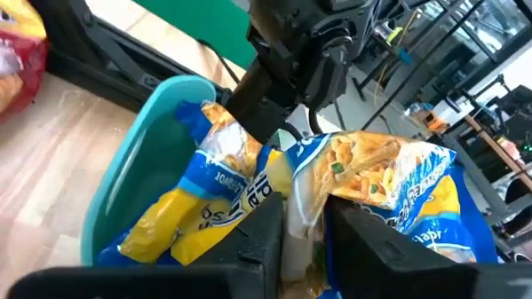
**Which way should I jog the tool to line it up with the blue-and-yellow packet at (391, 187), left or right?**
Pretty sure it's right.

